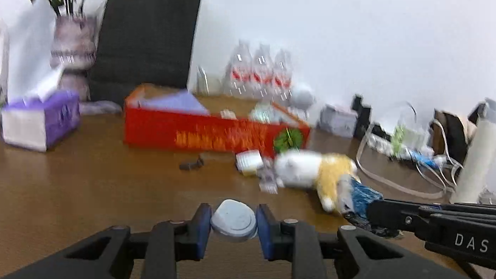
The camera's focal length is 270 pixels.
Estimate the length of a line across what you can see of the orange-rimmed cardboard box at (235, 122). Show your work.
True span ~ 31.9 cm
Edge pixels: (125, 114), (310, 129)
Apparent span = sqrt((310 - 125)**2 + (129 - 114)**2) = 186 px
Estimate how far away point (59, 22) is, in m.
0.522
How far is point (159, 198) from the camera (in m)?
0.296
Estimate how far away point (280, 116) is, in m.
0.620
